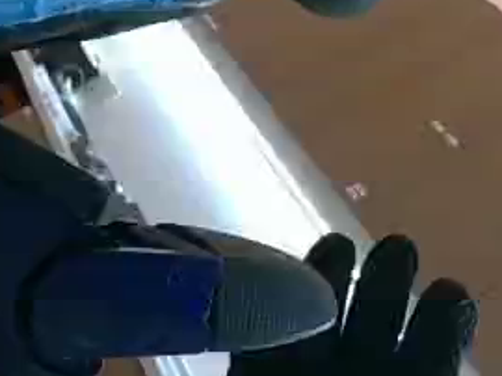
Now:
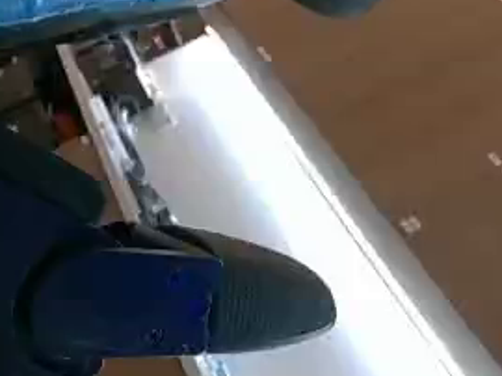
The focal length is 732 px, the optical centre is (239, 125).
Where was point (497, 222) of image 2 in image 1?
[440, 188]
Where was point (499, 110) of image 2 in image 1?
[442, 78]
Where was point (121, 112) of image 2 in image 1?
[65, 82]
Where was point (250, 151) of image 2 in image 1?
[196, 121]
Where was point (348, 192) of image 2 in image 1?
[295, 160]
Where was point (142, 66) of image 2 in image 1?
hidden
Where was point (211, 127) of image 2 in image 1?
[157, 97]
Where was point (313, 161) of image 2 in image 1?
[260, 129]
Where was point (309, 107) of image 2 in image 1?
[256, 75]
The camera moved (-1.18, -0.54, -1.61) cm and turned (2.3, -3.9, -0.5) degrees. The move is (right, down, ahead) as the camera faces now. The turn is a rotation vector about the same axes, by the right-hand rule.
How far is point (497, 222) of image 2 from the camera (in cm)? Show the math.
Match in image 1: (440, 188)
Lens distortion: small
Without the rotation = (440, 188) rotated by (-2.3, 3.9, 0.5) degrees = (495, 221)
Parallax in x = 495 - 497 = -2 px, too small to triangulate
Estimated depth ≈ 214.3 cm
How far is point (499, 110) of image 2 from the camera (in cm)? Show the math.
Match in image 1: (442, 78)
Lens distortion: small
Without the rotation = (442, 78) rotated by (-2.3, 3.9, 0.5) degrees = (497, 109)
Parallax in x = 497 - 499 = -2 px, too small to triangulate
Estimated depth ≈ 242.4 cm
